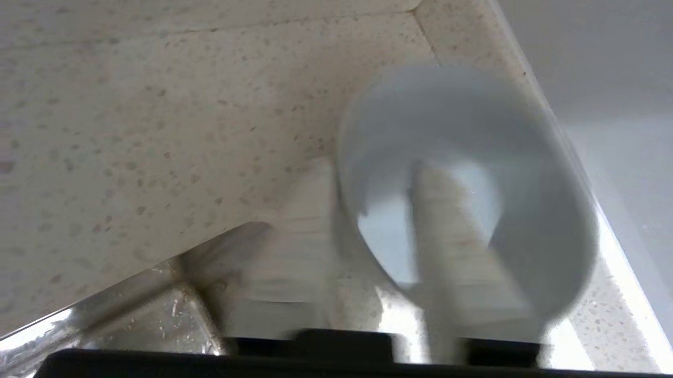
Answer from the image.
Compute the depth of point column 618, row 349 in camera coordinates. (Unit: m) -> 0.215 m from the camera.
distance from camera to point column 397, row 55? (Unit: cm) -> It's 21.1 cm away.
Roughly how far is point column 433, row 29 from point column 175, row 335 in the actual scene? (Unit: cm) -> My estimate is 32.2 cm.
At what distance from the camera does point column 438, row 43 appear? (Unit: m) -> About 0.230 m.
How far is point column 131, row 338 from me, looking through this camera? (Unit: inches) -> Estimated at 11.0 in.
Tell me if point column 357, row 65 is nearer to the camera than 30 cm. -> Yes
